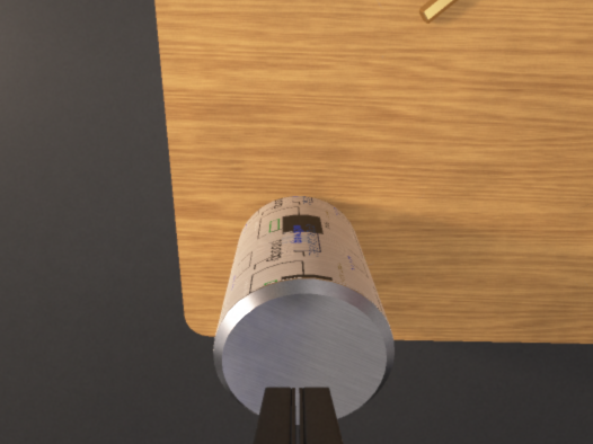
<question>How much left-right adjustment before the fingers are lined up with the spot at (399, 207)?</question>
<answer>About 6.2 cm right, I think.</answer>
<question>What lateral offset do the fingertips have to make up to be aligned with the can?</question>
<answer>0.2 cm right, approximately.</answer>
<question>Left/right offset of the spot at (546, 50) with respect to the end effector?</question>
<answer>Something like 12.7 cm right.</answer>
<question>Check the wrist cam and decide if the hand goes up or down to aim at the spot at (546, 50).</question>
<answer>Camera frame says up.</answer>
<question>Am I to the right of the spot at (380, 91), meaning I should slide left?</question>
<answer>no</answer>
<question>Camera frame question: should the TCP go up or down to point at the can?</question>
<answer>Up from the camera's view.</answer>
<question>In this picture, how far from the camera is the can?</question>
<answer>Its depth is about 16.5 cm.</answer>
